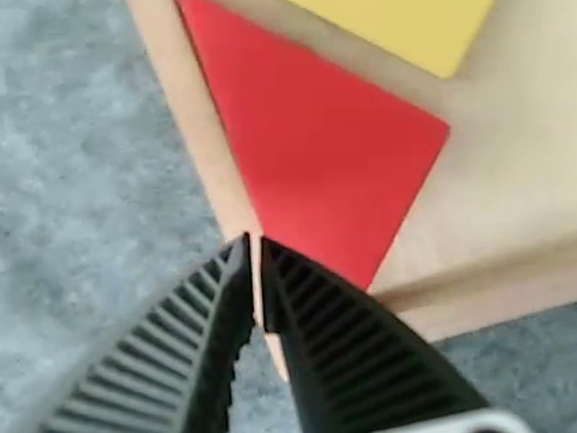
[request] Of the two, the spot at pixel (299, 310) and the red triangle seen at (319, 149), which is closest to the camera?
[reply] spot at pixel (299, 310)
